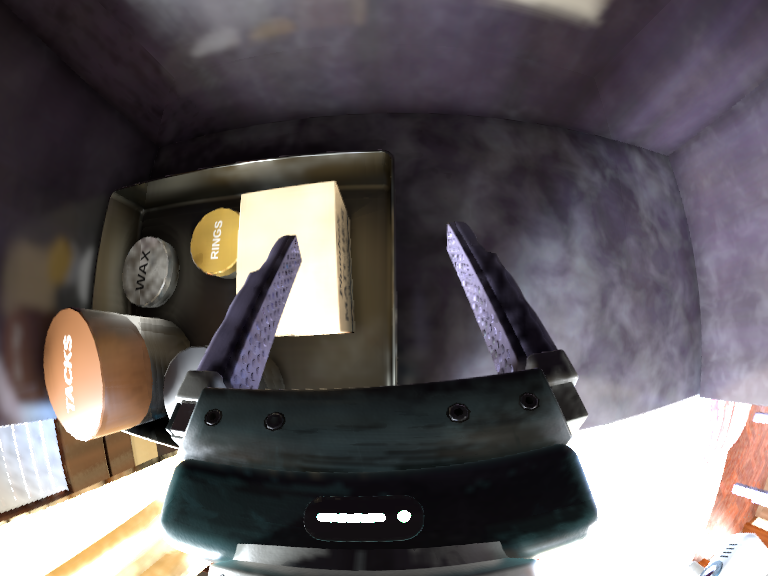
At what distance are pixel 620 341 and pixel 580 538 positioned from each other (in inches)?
12.00

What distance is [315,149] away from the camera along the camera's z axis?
0.290 meters

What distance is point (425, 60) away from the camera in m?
0.219

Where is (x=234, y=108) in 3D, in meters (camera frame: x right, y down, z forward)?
(-0.159, -0.190, 0.266)

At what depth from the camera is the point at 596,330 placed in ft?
0.837

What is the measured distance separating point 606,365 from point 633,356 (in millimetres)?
41

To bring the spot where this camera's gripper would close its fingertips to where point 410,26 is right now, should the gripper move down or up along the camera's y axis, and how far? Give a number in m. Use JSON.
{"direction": "up", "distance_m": 0.178}

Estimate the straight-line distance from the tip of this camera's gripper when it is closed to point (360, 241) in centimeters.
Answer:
10.7

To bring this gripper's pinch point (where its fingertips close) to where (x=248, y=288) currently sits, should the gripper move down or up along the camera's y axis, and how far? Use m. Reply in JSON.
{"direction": "down", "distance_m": 0.025}

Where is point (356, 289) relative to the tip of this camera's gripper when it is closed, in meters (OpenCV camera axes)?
(-0.017, 0.027, 0.098)

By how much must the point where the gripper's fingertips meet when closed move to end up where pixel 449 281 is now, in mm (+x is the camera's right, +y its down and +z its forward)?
(63, 20, 100)

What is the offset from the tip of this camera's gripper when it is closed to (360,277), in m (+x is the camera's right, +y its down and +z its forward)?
(-0.014, 0.016, 0.100)

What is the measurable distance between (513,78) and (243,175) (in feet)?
0.871

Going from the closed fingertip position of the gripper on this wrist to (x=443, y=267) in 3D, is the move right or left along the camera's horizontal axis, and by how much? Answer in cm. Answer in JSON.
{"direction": "right", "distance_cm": 5.8}

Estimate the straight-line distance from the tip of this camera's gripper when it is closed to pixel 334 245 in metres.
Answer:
0.036

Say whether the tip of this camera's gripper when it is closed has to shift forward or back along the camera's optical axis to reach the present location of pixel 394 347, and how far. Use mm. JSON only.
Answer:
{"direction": "forward", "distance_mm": 34}

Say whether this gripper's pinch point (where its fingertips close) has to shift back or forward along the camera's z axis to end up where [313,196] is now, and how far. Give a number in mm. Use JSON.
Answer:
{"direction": "forward", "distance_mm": 31}

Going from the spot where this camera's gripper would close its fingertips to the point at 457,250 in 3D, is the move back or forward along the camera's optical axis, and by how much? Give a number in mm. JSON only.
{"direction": "back", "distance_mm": 25}

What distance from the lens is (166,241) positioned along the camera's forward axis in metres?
0.278

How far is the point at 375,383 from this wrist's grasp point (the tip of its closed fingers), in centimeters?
13.6
